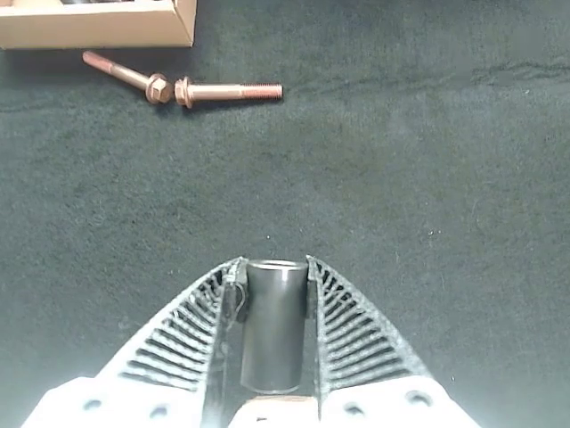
is the camera less than 62 cm away from the surface at (24, 390)
Return JSON.
Answer:
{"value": true}
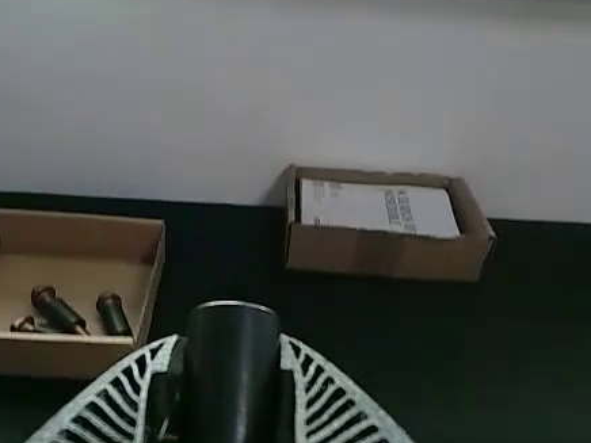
is the camera less than 18 cm away from the surface at (522, 434)
Return JSON.
Answer:
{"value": false}
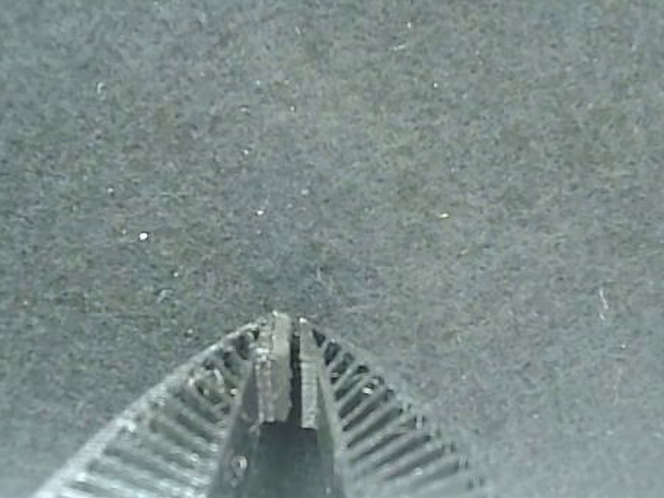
is the camera less than 30 cm away from the surface at (596, 115)
Return JSON.
Answer:
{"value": true}
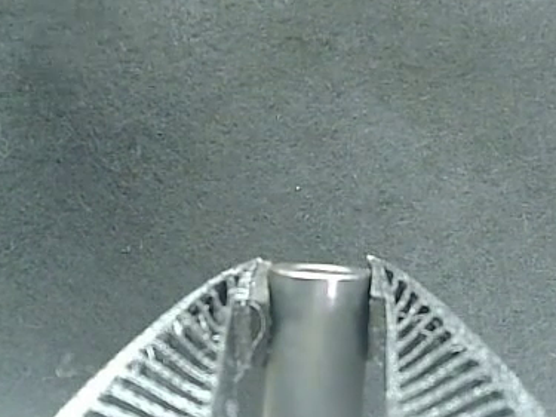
is the camera less than 12 cm away from the surface at (392, 86)
Return JSON.
Answer:
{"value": false}
